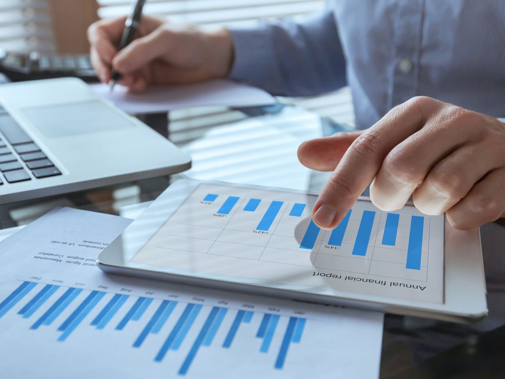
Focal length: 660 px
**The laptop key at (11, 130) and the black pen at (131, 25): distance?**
about 0.237 m

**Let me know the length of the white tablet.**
about 0.245 m

